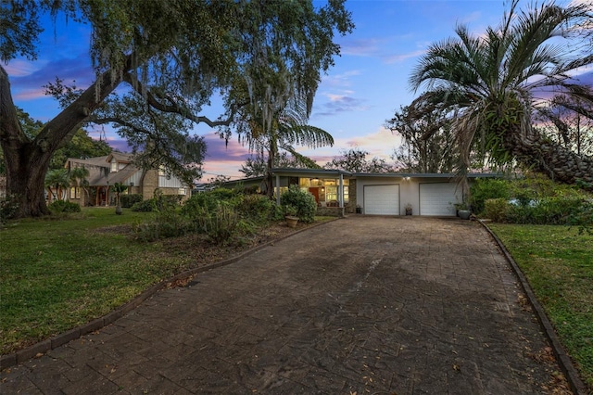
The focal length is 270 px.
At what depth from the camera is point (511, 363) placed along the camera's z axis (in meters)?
2.40

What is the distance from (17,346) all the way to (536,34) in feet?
20.4

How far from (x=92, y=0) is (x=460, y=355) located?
6.87 metres

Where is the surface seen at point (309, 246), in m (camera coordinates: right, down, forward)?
(0.34, 1.33, 7.47)

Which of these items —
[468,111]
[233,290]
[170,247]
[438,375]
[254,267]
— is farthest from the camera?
[170,247]

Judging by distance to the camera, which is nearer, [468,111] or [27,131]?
[468,111]

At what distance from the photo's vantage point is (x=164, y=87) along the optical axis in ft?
31.4

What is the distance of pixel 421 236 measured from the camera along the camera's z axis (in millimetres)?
8625

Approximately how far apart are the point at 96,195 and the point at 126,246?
99.7 ft

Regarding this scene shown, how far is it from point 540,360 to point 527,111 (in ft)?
7.99

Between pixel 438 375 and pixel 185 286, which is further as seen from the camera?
pixel 185 286

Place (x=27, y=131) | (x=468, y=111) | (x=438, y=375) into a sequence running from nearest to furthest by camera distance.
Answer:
(x=438, y=375), (x=468, y=111), (x=27, y=131)

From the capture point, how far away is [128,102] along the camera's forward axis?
13.1 metres

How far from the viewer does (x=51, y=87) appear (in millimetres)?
11594

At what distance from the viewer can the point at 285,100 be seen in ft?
29.2

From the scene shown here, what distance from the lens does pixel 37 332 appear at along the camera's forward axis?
9.17 ft

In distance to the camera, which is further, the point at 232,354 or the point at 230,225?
the point at 230,225

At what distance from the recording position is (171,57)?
24.4 ft

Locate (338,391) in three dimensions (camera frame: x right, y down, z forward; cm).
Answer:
(32, 145, 204)

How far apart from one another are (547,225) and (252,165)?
19888 mm

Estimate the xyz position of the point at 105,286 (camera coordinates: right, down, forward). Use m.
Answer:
(-2.90, 1.34, 4.14)

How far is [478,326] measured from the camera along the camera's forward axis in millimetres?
3035

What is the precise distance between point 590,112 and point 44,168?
16.9m
